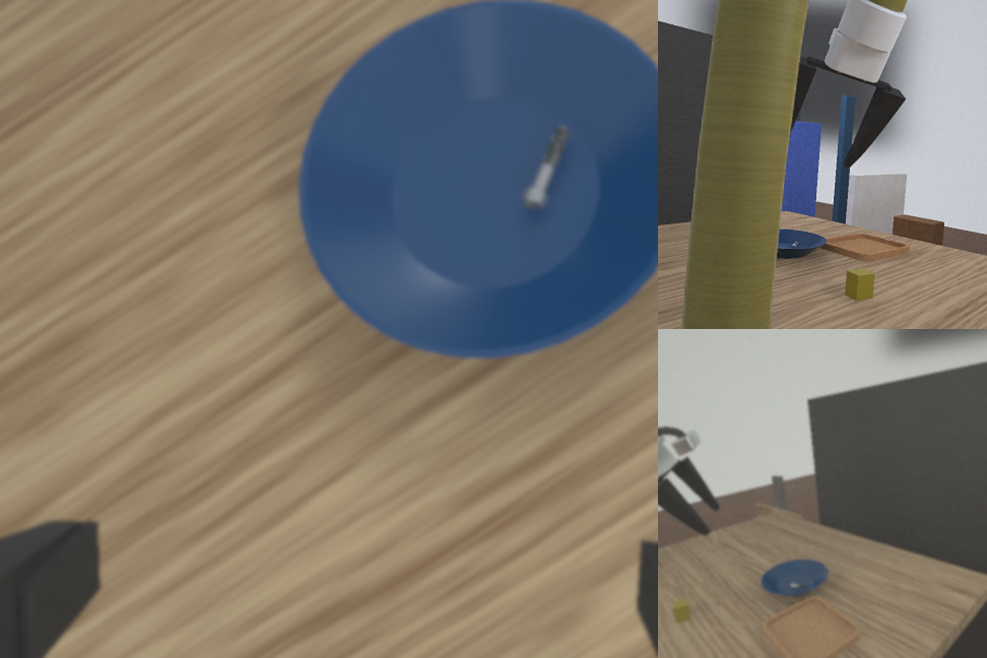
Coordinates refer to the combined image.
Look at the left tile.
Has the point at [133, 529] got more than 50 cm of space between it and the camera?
No

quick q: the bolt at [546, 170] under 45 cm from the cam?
Yes

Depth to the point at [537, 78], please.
Approx. 32.9 cm

